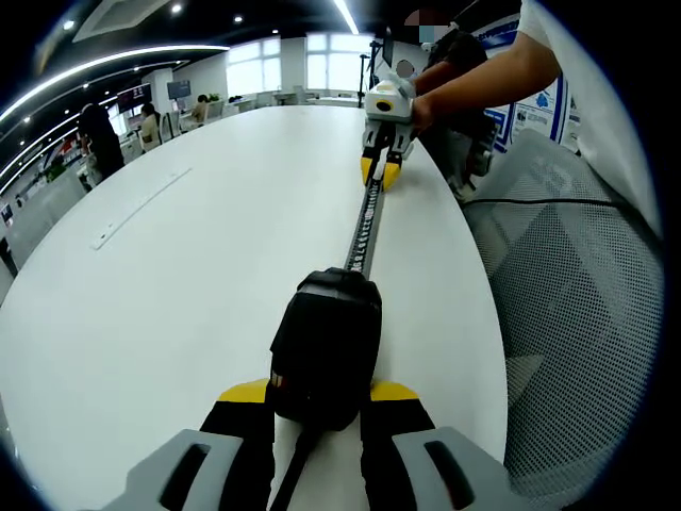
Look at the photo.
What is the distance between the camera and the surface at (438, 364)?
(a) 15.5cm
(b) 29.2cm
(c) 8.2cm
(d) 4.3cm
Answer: (a) 15.5cm
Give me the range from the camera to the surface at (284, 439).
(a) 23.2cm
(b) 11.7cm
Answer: (b) 11.7cm
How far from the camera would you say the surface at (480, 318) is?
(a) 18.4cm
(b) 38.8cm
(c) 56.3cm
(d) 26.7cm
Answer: (a) 18.4cm
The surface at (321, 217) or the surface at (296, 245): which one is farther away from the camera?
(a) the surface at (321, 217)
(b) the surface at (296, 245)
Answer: (a) the surface at (321, 217)
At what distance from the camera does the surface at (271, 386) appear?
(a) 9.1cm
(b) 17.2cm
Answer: (a) 9.1cm
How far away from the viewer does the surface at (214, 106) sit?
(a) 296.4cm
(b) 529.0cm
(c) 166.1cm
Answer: (a) 296.4cm
